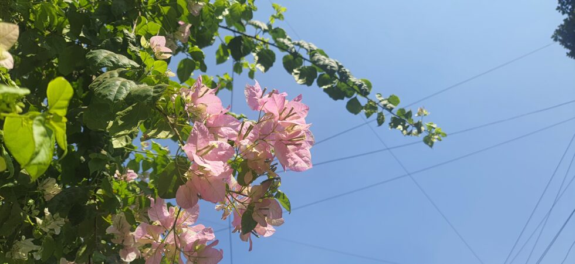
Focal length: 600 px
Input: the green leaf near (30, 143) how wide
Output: Roughly 1.8 inches.
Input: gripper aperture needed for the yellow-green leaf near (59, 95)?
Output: The yellow-green leaf near (59, 95): about 1.0 inches.
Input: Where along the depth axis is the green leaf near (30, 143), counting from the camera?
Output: Depth: 23.1 inches.
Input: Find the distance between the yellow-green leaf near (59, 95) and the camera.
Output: Roughly 23.4 inches from the viewpoint.
